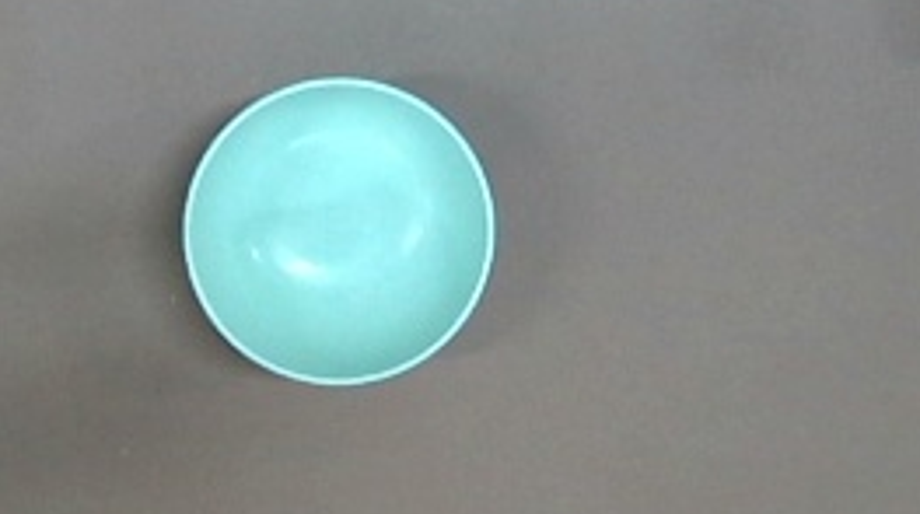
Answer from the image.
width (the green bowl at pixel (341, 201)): 13.9cm
